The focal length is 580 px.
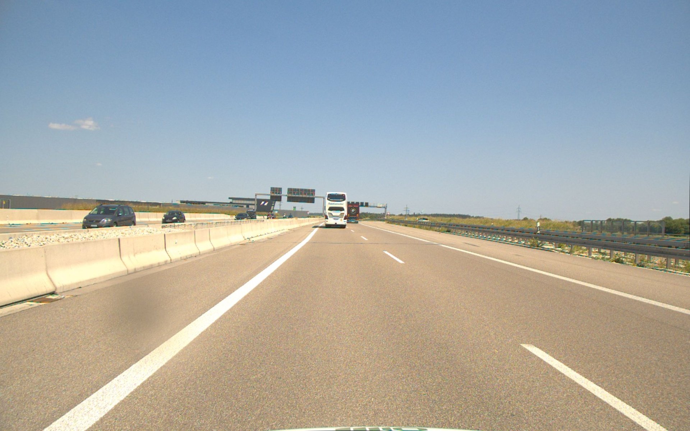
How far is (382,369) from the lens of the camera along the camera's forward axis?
589 cm

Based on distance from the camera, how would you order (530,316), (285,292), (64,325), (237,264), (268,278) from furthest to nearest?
(237,264), (268,278), (285,292), (530,316), (64,325)

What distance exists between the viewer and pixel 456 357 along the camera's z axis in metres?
6.52

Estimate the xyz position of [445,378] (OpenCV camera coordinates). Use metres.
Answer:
(0.91, 1.52, 5.56)

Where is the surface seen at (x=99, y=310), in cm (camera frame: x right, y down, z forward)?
(-391, 147, 904)

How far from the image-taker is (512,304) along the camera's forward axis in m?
10.4

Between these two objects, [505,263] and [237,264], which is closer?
[237,264]

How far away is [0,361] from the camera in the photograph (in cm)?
601

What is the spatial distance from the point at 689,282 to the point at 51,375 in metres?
14.7

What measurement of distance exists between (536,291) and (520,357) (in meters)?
6.28

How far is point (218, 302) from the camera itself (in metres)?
10.1

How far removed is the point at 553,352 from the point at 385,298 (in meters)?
4.53

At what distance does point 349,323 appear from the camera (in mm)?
8395

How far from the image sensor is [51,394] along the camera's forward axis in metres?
4.89

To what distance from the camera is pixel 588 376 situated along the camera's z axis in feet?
18.8

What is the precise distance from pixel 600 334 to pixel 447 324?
6.67ft

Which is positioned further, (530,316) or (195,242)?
(195,242)

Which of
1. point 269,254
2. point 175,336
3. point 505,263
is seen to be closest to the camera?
point 175,336

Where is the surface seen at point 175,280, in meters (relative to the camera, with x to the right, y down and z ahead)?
(-4.01, 1.50, 13.28)

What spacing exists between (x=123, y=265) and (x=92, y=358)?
8.40 meters

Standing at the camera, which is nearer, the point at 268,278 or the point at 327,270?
the point at 268,278

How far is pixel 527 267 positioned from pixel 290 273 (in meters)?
7.64

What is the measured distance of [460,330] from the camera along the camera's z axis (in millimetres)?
7880
